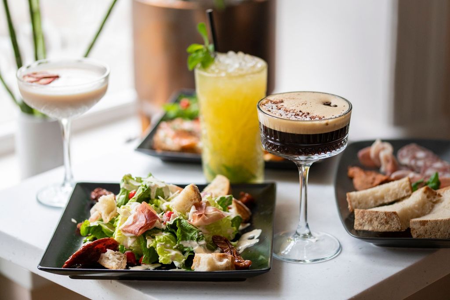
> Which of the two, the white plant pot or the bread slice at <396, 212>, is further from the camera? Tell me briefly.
Looks like the white plant pot.
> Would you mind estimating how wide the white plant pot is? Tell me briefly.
The white plant pot: about 0.08 m.
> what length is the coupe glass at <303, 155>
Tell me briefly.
It measures roughly 0.16 m.
